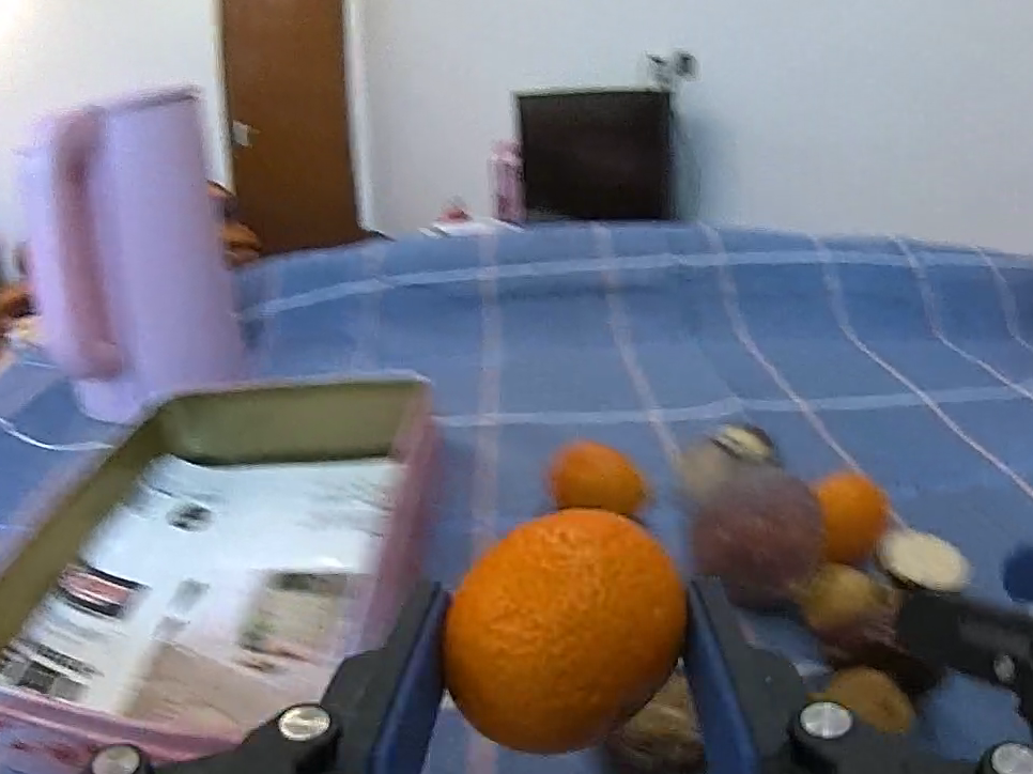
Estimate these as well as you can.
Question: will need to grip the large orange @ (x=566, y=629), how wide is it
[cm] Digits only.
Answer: 4.4

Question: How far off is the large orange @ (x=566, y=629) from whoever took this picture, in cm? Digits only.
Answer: 9.8

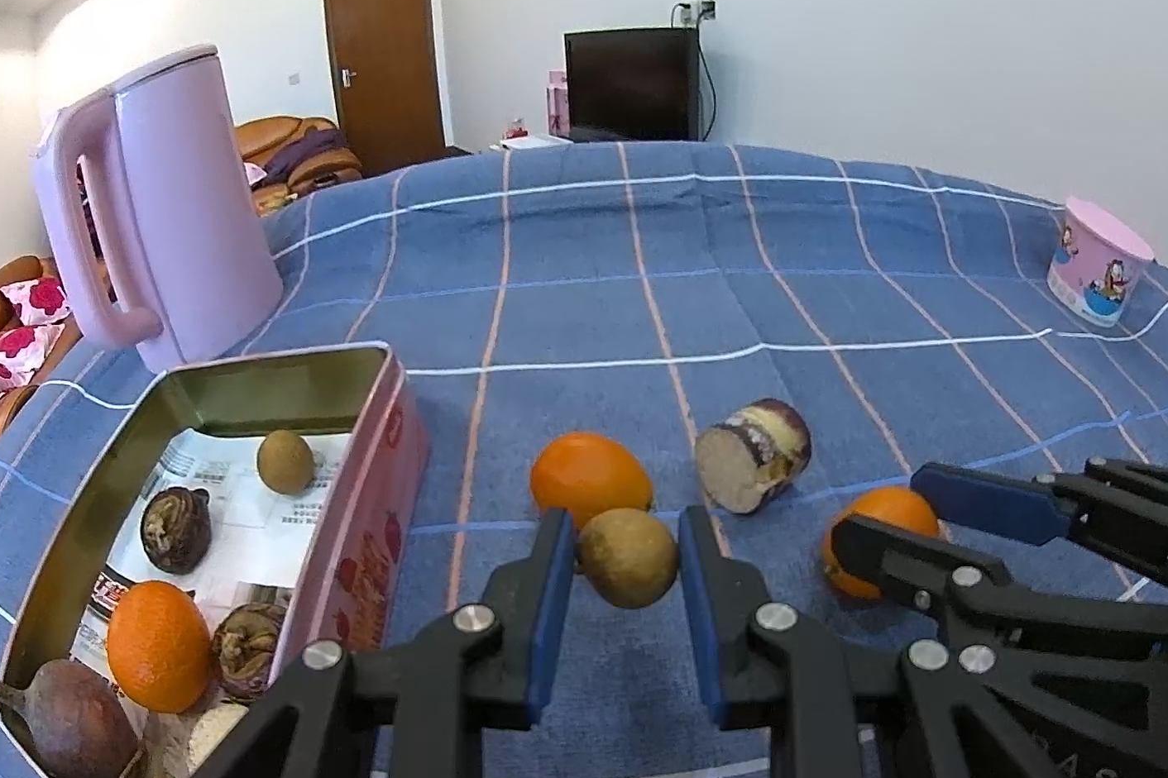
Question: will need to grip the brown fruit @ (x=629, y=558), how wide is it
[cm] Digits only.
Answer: 2.6

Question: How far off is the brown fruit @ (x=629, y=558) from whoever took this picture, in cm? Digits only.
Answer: 11.2

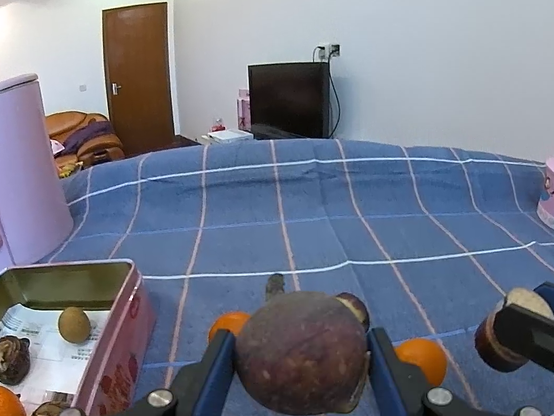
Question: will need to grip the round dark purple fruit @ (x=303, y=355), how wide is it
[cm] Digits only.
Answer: 4.7

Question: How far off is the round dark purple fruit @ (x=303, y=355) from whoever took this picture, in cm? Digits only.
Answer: 9.5

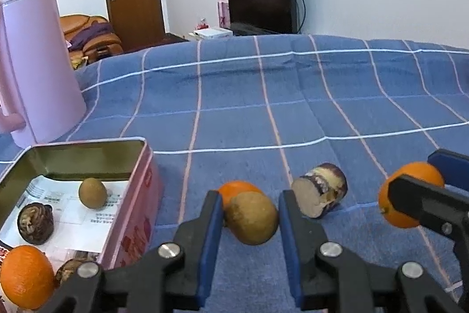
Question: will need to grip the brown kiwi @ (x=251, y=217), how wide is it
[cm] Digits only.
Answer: 2.3

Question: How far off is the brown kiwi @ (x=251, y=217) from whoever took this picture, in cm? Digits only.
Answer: 11.3

